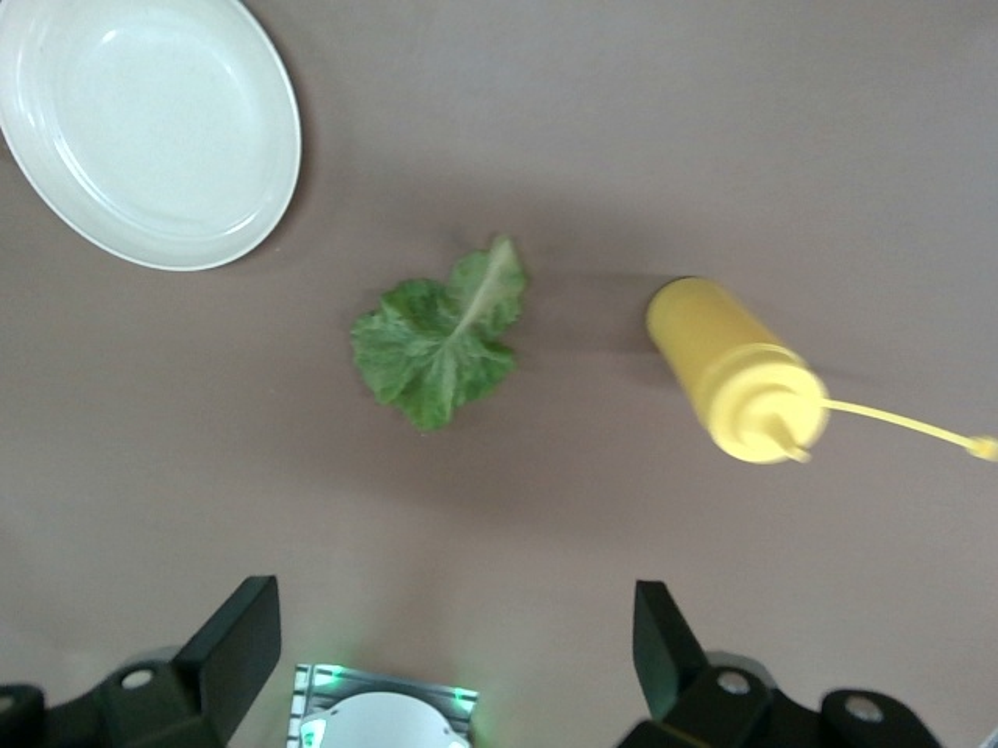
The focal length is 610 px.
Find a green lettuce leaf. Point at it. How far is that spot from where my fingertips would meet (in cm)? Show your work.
Where the fingertips would meet: at (463, 596), depth ≈ 16.4 cm
Green lettuce leaf: at (431, 354), depth ≈ 47.4 cm
Forward = object depth - fingertip depth = 47.4 - 16.4 = 31.0 cm
Right of the fingertips ≈ -4.5 cm
Down from the fingertips ≈ -7.7 cm
Total distance = √(forward² + right² + down²) = √(31.0² + (-4.5)² + (-7.7)²) = 32.3 cm
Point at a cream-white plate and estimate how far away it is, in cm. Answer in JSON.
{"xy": [150, 123], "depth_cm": 41.5}
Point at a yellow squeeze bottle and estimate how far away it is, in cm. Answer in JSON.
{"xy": [764, 405], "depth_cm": 31.1}
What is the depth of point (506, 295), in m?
0.463
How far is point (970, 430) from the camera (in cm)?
51.7
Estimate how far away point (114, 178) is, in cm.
42.9
